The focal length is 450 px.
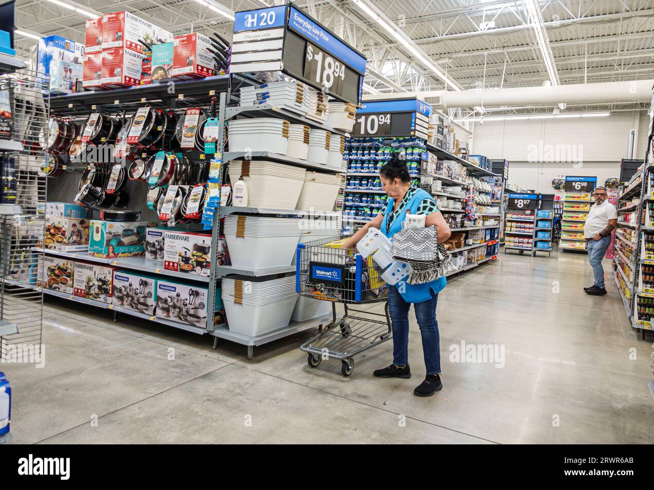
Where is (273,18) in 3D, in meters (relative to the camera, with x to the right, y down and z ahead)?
(-0.42, -1.78, 3.55)

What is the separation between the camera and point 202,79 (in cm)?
399

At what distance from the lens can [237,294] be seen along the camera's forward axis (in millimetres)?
3687

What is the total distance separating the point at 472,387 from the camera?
131 inches

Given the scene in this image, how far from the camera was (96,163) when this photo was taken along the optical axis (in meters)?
5.27

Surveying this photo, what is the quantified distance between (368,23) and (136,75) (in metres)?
9.84

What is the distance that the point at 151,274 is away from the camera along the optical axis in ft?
14.9

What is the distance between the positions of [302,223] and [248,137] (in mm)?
901

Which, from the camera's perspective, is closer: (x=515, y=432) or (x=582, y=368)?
(x=515, y=432)

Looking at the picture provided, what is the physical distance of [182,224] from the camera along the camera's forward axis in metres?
4.84

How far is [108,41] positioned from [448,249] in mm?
5947

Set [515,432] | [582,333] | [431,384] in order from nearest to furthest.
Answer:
[515,432] < [431,384] < [582,333]

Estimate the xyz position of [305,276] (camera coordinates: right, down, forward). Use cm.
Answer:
(-17, 26, 365)

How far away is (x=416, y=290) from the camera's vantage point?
3.05 m

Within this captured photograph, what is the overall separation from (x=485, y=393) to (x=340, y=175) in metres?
2.45

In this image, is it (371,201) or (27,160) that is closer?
(27,160)

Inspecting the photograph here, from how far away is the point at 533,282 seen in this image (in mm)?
8620

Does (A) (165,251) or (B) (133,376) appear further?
(A) (165,251)

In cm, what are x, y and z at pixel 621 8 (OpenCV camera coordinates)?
(746, -598, 1144)

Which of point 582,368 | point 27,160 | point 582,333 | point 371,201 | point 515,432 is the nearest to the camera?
point 27,160

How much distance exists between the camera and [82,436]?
7.62 ft

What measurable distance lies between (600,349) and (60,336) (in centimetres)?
507

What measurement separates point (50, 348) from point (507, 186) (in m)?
14.6
